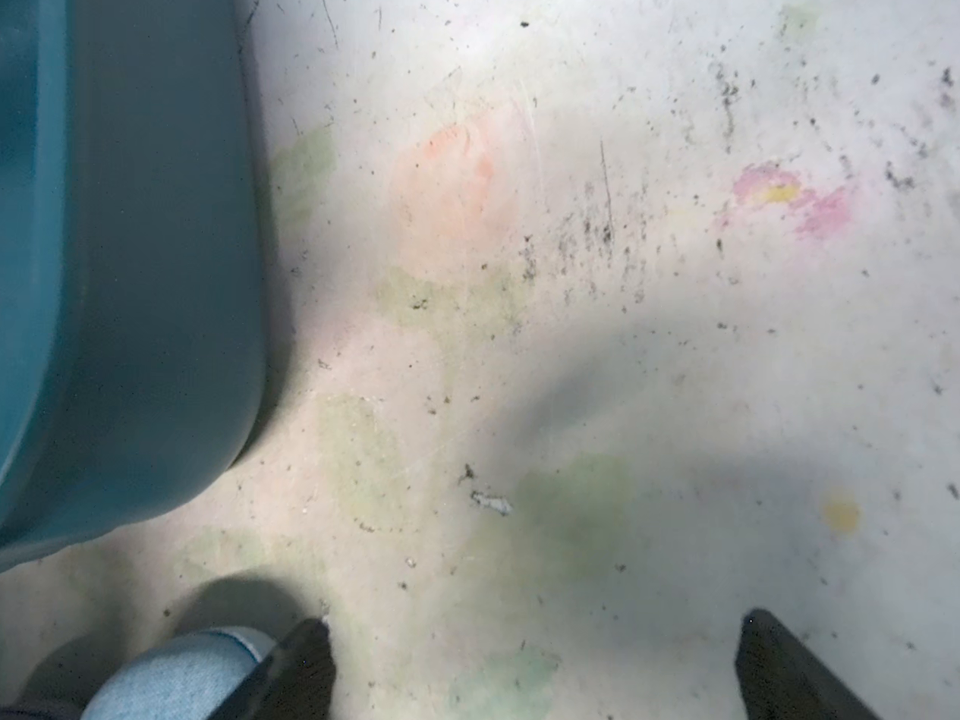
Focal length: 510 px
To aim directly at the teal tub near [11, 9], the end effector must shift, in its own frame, up.
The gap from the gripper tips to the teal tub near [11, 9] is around 320 mm.
